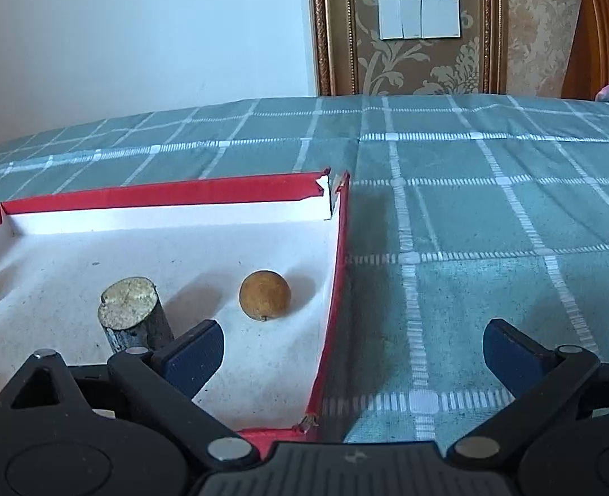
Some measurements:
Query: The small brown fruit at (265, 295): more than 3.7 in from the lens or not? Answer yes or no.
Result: Yes.
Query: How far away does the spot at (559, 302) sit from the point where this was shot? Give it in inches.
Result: 7.9
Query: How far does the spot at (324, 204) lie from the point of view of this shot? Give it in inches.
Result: 11.2
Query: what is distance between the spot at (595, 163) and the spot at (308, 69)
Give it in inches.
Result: 23.8
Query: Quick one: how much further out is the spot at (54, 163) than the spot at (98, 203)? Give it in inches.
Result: 7.1
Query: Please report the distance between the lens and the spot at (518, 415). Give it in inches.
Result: 2.5
